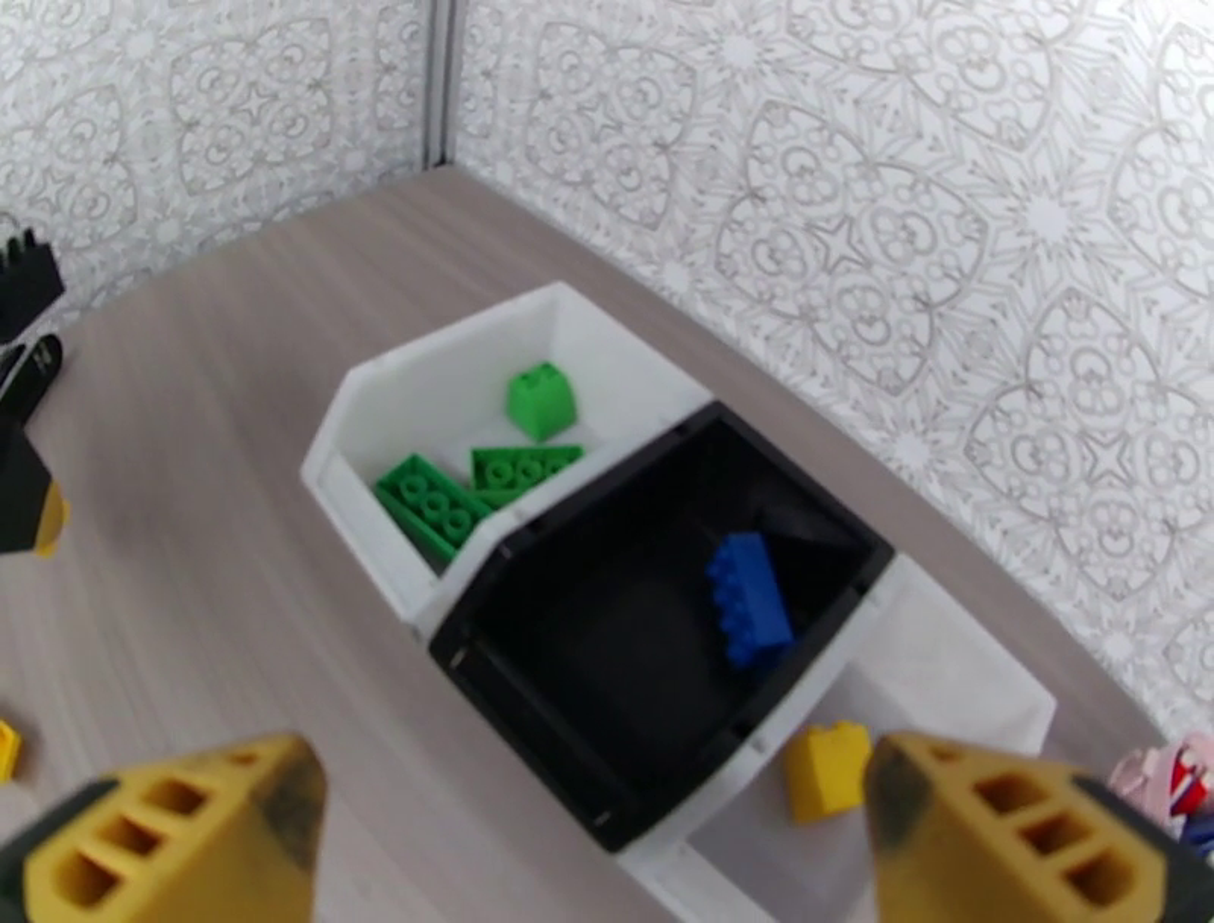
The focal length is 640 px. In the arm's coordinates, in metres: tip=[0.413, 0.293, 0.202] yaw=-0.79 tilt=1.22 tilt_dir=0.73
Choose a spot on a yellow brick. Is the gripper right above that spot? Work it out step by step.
Yellow brick: pixel (824, 758)
Where the gripper would land: (546, 879)
Error right in the picture: about 0.119 m
Error up in the picture: about 0.048 m
Picture right, in the arm's axes = (cos(yaw), sin(yaw)) = (cos(-0.79), sin(-0.79)) = (0.704, -0.710)
Picture up, in the arm's axes = (-sin(yaw), cos(yaw)) = (0.710, 0.704)
Move = error right * picture right + error up * picture up = 0.119 * (0.704, -0.710) + 0.048 * (0.710, 0.704) = (0.118, -0.051) m
Target = tip + move = (0.413, 0.293) + (0.118, -0.051) = (0.531, 0.242) m
Distance to move = sqrt(0.118^2 + (-0.051)^2) = 0.129 m
Lined up (within 0.02 m)? 0.129 >= 0.02, so no
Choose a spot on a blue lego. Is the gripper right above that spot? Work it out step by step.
Blue lego: pixel (756, 626)
Where the gripper would land: (546, 879)
Error right in the picture: about 0.093 m
Error up in the picture: about 0.116 m
Picture right, in the arm's axes = (cos(yaw), sin(yaw)) = (cos(-0.79), sin(-0.79)) = (0.704, -0.710)
Picture up, in the arm's axes = (-sin(yaw), cos(yaw)) = (0.710, 0.704)
Move = error right * picture right + error up * picture up = 0.093 * (0.704, -0.710) + 0.116 * (0.710, 0.704) = (0.148, 0.016) m
Target = tip + move = (0.413, 0.293) + (0.148, 0.016) = (0.561, 0.309) m
Distance to move = sqrt(0.148^2 + 0.016^2) = 0.149 m
Lined up (within 0.02 m)? 0.149 >= 0.02, so no
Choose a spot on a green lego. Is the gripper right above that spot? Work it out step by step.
Green lego: pixel (540, 406)
Where the gripper would land: (546, 879)
Error right in the picture: about -0.017 m
Error up in the picture: about 0.256 m
Picture right, in the arm's axes = (cos(yaw), sin(yaw)) = (cos(-0.79), sin(-0.79)) = (0.704, -0.710)
Picture up, in the arm's axes = (-sin(yaw), cos(yaw)) = (0.710, 0.704)
Move = error right * picture right + error up * picture up = -0.017 * (0.704, -0.710) + 0.256 * (0.710, 0.704) = (0.170, 0.192) m
Target = tip + move = (0.413, 0.293) + (0.170, 0.192) = (0.583, 0.485) m
Distance to move = sqrt(0.170^2 + 0.192^2) = 0.256 m
Lined up (within 0.02 m)? 0.256 >= 0.02, so no
